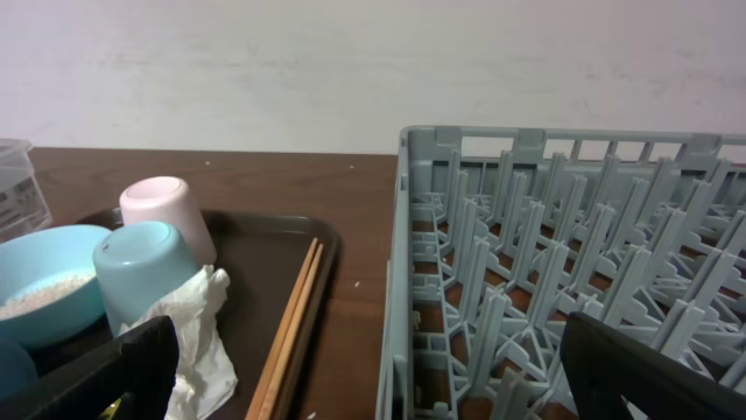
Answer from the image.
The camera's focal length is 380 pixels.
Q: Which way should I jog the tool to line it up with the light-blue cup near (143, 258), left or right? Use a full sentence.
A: To bring the tool in line with the light-blue cup near (143, 258), nudge it left.
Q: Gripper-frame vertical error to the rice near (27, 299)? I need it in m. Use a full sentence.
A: In gripper coordinates, the vertical correction needed to align with the rice near (27, 299) is 0.135 m down.
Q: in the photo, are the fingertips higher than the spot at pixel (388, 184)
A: No.
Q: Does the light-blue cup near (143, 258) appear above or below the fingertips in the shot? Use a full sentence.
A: In the shot, the light-blue cup near (143, 258) is above the fingertips.
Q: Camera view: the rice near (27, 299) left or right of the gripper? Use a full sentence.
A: To center on the rice near (27, 299), the arm must translate left.
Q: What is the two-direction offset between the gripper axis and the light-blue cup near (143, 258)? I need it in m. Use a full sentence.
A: The in-plane displacement from the gripper axis to the light-blue cup near (143, 258) amounts to 0.150 m to the left and 0.062 m down.
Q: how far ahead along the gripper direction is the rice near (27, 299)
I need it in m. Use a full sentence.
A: Counting only the direction the gripper points, the rice near (27, 299) is ahead of the jaw tips by 0.189 m.
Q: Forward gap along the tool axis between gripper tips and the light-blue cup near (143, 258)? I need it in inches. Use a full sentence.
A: The approach depth from the fingertips to the light-blue cup near (143, 258) is about 5.5 in.
